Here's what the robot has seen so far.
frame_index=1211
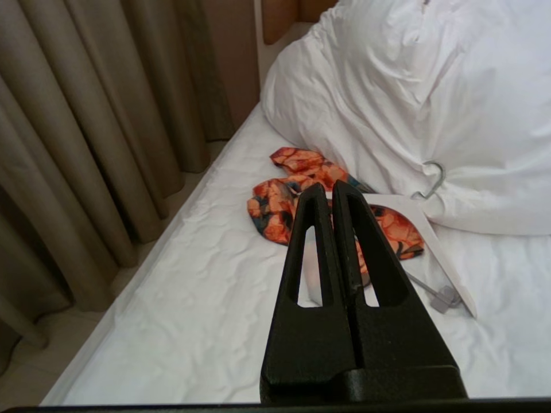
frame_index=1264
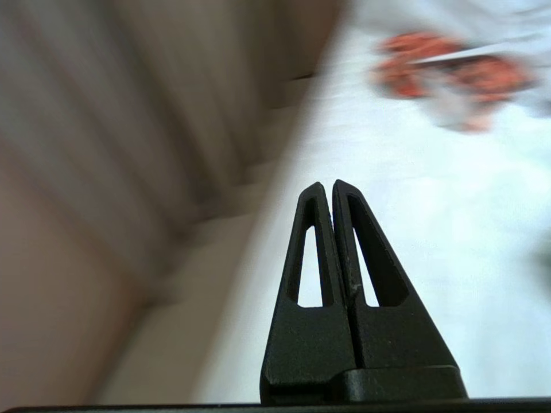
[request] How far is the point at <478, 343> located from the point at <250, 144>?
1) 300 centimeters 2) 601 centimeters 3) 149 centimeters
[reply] 3) 149 centimeters
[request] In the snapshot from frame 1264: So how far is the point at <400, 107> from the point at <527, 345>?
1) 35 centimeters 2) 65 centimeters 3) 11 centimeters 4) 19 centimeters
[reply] 2) 65 centimeters
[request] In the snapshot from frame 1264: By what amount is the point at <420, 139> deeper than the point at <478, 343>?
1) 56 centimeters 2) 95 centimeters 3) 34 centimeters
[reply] 3) 34 centimeters
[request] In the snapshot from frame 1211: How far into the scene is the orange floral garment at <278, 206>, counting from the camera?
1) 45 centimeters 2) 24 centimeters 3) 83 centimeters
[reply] 3) 83 centimeters
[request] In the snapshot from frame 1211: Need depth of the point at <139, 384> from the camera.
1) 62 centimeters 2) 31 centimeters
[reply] 1) 62 centimeters
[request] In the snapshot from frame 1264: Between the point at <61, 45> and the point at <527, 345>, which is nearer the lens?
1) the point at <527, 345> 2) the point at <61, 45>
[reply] 1) the point at <527, 345>
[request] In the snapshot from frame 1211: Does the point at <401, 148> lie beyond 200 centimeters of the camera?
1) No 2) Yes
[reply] 1) No
